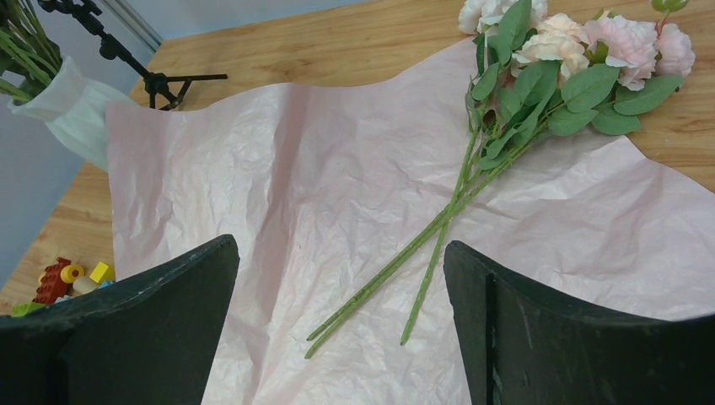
Robot, how far are your fingertips from the flower at <674, 45> (centimeters)?
=> 37.8
In image terms, is the vase at <67, 105> left of the end effector?
=> Yes
if the hand moves 40 cm straight ahead, does it still fall short of the vase at <67, 105>
=> No
